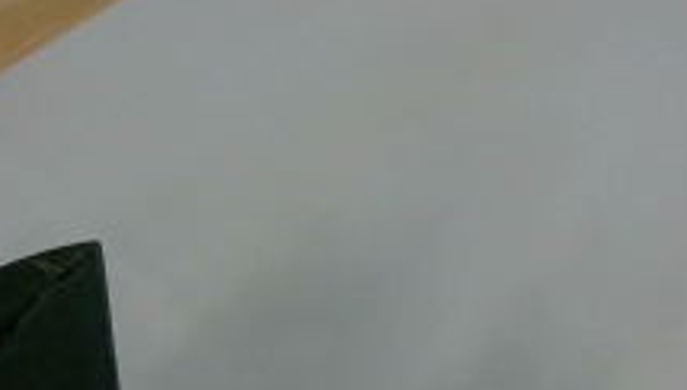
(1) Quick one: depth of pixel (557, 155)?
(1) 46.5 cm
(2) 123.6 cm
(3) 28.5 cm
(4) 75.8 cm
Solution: 3
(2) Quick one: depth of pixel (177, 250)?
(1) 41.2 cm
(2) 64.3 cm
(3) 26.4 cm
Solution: 3
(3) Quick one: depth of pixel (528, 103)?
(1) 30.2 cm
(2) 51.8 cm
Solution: 1
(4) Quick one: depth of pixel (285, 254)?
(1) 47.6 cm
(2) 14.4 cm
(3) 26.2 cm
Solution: 3
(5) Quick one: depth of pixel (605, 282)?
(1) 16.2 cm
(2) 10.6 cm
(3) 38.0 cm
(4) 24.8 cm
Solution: 4
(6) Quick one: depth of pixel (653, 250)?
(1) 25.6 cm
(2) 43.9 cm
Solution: 1
